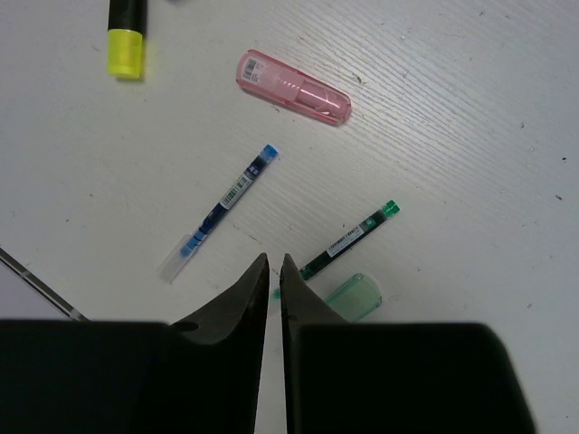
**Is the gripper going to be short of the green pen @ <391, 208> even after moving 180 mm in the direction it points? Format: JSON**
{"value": false}

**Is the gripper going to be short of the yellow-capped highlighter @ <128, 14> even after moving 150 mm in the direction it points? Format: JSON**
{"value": true}

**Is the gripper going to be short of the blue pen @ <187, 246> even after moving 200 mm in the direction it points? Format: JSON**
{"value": false}

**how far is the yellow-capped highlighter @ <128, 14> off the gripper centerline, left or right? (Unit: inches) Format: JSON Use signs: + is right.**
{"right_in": -4.6}

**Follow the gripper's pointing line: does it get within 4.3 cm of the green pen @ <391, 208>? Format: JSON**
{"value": false}

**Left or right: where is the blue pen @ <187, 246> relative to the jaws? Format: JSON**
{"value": "left"}

